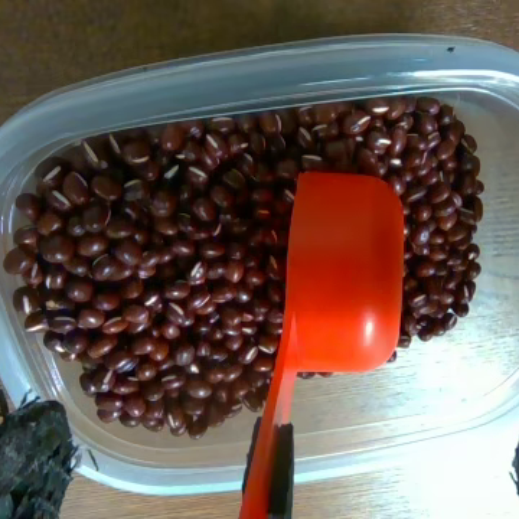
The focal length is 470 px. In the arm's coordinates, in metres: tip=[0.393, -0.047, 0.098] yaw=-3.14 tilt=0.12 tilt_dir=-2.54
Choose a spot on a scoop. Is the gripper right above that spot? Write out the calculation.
Scoop: pixel (342, 315)
Spot straight below the gripper: (290, 349)
Offset right in the picture ≈ 0.013 m
Offset up in the picture ≈ 0.010 m
Picture right, in the arm's axes = (cos(yaw), sin(yaw)) = (cos(-3.14), sin(-3.14)) = (-1.000, -0.002)
Picture up, in the arm's axes = (-sin(yaw), cos(yaw)) = (0.002, -1.000)
Move = offset right × picture right + offset up × picture up = 0.013 × (-1.000, -0.002) + 0.010 × (0.002, -1.000) = (-0.013, -0.010) m
New position = tip + move = (0.393, -0.047) + (-0.013, -0.010) = (0.380, -0.057) m
Length of the move = √((-0.013)² + (-0.010)²) = 0.016 m
Lined up (within 0.02 m)? 0.016 < 0.02, so yes
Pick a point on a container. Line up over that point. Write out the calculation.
Container: pixel (476, 382)
Spot straight below the gripper: (290, 349)
Offset right in the picture ≈ 0.096 m
Offset up in the picture ≈ -0.071 m
Picture right, in the arm's axes = (cos(yaw), sin(yaw)) = (cos(-3.14), sin(-3.14)) = (-1.000, -0.002)
Picture up, in the arm's axes = (-sin(yaw), cos(yaw)) = (0.002, -1.000)
Move = offset right × picture right + offset up × picture up = 0.096 × (-1.000, -0.002) + (-0.071) × (0.002, -1.000) = (-0.096, 0.071) m
New position = tip + move = (0.393, -0.047) + (-0.096, 0.071) = (0.297, 0.024) m
Length of the move = √((-0.096)² + 0.071²) = 0.119 m
Lined up before moving (within 0.02 m)? 0.119 ≥ 0.02, so no
